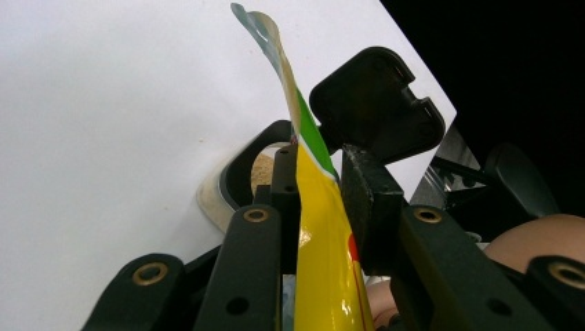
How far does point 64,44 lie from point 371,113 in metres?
0.23

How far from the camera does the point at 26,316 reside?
0.607ft

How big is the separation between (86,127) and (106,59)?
58mm

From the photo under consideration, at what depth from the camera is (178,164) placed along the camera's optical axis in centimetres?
24.9

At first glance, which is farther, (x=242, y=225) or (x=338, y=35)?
(x=338, y=35)

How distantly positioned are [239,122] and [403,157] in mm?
156

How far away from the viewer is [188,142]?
10.11 inches

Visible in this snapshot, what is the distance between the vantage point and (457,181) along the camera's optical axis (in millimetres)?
1577

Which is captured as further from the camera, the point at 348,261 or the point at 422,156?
the point at 422,156

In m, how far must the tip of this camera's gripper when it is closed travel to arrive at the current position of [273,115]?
0.20

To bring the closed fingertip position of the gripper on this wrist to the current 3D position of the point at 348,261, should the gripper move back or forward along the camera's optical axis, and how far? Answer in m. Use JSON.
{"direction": "back", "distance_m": 0.036}

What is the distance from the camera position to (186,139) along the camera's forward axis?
0.26 m

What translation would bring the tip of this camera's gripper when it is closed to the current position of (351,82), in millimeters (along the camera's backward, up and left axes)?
(-74, 54, -27)

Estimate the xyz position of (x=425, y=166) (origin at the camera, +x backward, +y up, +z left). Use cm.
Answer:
(-41.5, -0.1, -18.5)

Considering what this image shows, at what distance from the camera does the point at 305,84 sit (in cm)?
33.6

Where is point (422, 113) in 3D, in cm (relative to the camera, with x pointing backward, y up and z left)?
(-17.4, 3.0, -7.6)

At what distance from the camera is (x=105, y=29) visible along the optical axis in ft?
0.79

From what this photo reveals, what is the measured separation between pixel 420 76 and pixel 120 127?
406mm

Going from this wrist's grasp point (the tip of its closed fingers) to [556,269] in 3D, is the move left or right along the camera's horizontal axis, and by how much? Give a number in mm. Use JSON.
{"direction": "right", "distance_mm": 46}

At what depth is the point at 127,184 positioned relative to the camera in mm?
227

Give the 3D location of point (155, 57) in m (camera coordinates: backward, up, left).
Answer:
(-0.256, 0.093, 0.118)

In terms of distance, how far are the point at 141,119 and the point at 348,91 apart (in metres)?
0.17

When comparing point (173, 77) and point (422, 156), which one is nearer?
point (173, 77)

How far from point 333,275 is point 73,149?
0.728 feet

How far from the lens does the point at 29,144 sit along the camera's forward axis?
0.660 feet

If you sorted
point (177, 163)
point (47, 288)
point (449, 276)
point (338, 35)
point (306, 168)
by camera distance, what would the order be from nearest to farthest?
point (449, 276), point (306, 168), point (47, 288), point (177, 163), point (338, 35)

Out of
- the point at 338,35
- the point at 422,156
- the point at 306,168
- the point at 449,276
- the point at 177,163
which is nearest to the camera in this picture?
the point at 449,276
